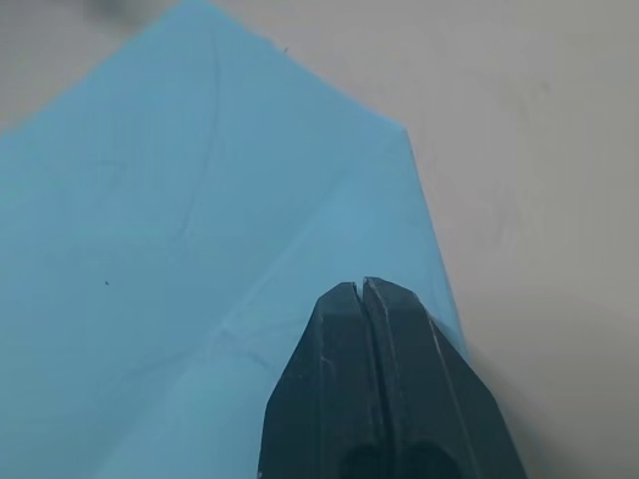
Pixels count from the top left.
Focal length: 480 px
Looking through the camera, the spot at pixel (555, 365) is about 9.7 centimetres away.
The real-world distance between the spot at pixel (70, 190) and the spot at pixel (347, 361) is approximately 9.3 centimetres.
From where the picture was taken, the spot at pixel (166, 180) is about 12.1 centimetres away.
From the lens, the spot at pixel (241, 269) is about 10.7 centimetres away.
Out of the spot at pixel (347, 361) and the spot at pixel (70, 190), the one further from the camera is the spot at pixel (70, 190).
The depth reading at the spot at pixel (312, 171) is 11.8 centimetres.
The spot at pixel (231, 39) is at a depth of 14.4 centimetres.
